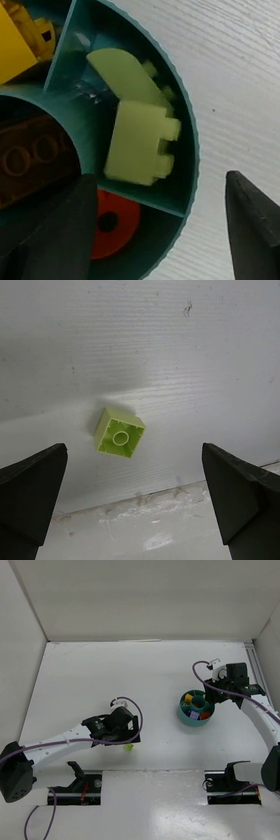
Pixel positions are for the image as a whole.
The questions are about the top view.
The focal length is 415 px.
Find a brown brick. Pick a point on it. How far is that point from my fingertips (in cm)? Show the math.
Where the fingertips would meet: at (161, 181), depth ~ 14.9 cm
Brown brick: at (22, 159), depth ~ 18.1 cm
Ahead = object depth - fingertip depth = 18.1 - 14.9 = 3.2 cm
Right of the fingertips ~ -6.2 cm
Down from the fingertips ~ -0.6 cm
Total distance = sqrt(ahead**2 + right**2 + down**2) = sqrt(3.2**2 + (-6.2)**2 + (-0.6)**2) = 7.0 cm
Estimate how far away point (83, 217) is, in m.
0.129
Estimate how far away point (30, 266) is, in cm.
8.3
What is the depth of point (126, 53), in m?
0.187
